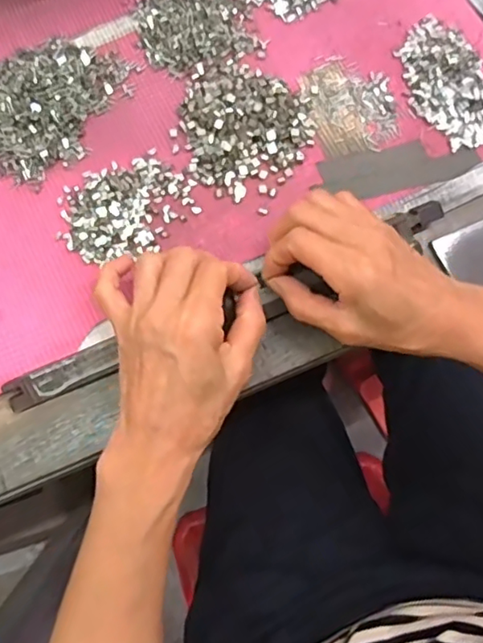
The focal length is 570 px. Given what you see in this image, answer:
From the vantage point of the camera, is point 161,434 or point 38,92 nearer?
point 161,434

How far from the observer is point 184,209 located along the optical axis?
0.40 m

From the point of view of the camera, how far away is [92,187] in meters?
0.39

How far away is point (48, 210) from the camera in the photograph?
39.3cm

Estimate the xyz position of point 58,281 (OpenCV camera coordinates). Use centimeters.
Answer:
(-12.6, -2.8, 38.5)

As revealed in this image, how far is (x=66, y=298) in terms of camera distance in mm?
384

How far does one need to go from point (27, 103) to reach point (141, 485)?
0.28m

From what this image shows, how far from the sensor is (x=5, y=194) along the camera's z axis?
0.40 m

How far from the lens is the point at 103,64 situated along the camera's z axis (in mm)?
411

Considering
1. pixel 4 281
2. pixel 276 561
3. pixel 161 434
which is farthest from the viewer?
pixel 276 561

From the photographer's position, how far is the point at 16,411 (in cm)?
37.7

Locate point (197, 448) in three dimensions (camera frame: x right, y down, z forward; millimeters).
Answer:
(-25, 68, 326)

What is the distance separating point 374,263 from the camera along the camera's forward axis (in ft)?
1.06

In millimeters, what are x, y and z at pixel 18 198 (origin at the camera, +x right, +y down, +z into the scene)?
(-160, -88, 394)

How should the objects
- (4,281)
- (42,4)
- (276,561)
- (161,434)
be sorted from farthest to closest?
(276,561)
(42,4)
(4,281)
(161,434)

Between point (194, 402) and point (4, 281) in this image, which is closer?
point (194, 402)

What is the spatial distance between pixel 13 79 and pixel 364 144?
26.7cm

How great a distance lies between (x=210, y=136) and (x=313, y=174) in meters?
0.08

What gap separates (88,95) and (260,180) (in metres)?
0.15

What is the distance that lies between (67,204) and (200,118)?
0.12 meters

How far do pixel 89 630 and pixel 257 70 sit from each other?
375mm

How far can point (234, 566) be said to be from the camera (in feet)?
1.82

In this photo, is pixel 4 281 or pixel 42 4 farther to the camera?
pixel 42 4
